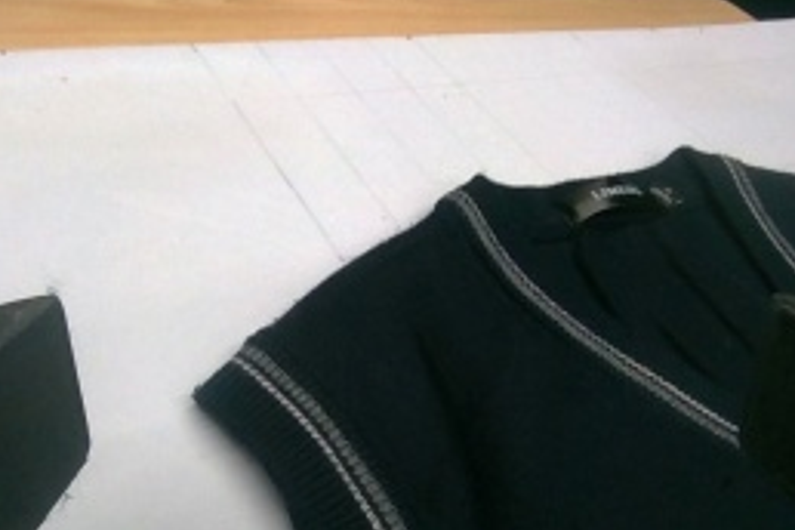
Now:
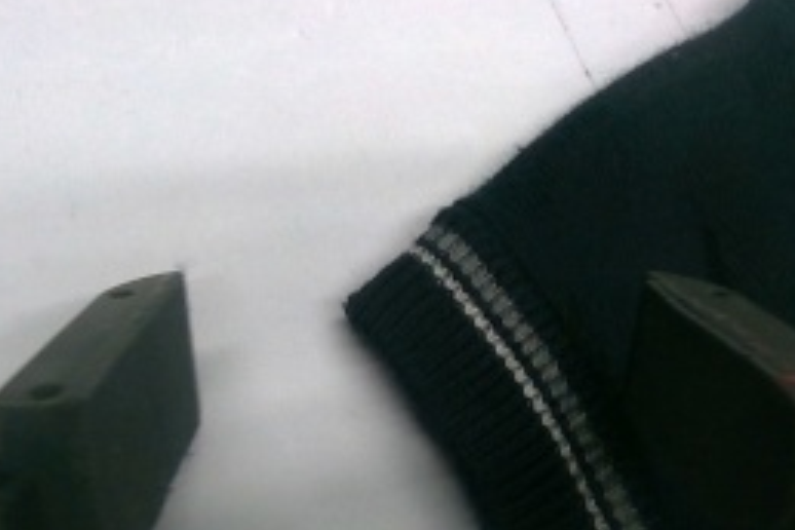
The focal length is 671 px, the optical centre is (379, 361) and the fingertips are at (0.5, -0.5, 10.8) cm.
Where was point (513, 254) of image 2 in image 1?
[303, 366]
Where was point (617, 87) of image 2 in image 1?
[353, 256]
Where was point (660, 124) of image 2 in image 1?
[385, 280]
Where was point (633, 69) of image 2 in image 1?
[364, 246]
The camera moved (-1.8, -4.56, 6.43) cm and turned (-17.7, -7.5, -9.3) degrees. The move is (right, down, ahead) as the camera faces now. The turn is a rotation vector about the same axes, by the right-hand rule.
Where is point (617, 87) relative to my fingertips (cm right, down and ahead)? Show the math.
Same point in image 1: (353, 256)
Lens distortion: small
With the camera's turn undone = (353, 256) rotated by (17.7, 7.5, 9.3) degrees = (481, 29)
Parallax in x = 481 - 617 = -136 px
Pixels from centre = 481 - 379 = 102 px
Depth = (focal length * move right - pixels from centre * move ahead) / parallax = (671 * (-1.8) - 102 * 6.43) / (-136) = (-1207.8 - 655.86) / (-136) = -1863.66 / (-136) = 13.7 cm
Right of the camera = (x - centre x) * depth / focal length = (617 - 379) * 13.7 / 671 = 4.9 cm
Down from the camera = (y - centre y) * depth / focal length = (87 - 361) * 13.7 / 671 = -5.6 cm
From the fingertips = (right, down, depth) - fingertips = (4.9, -5.6, 13.7) - (0.5, -0.5, 10.8) = (4.4, -5.1, 2.9) cm
Would closing now pinch that exact spot? no
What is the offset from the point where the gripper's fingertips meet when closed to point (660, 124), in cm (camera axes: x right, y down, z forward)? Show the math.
Same point in image 1: (385, 280)
Lens distortion: small
With the camera's turn undone = (385, 280) rotated by (17.7, 7.5, 9.3) degrees = (511, 62)
Parallax in x = 511 - 660 = -149 px
Pixels from centre = 511 - 379 = 132 px
Depth = (focal length * move right - pixels from centre * move ahead) / parallax = (671 * (-1.8) - 132 * 6.43) / (-149) = (-1207.8 - 848.76) / (-149) = -2056.56 / (-149) = 13.8 cm
Right of the camera = (x - centre x) * depth / focal length = (660 - 379) * 13.8 / 671 = 5.8 cm
Down from the camera = (y - centre y) * depth / focal length = (124 - 361) * 13.8 / 671 = -4.9 cm
From the fingertips = (right, down, depth) - fingertips = (5.8, -4.9, 13.8) - (0.5, -0.5, 10.8) = (5.3, -4.4, 3.0) cm
Would closing now pinch that exact spot? no
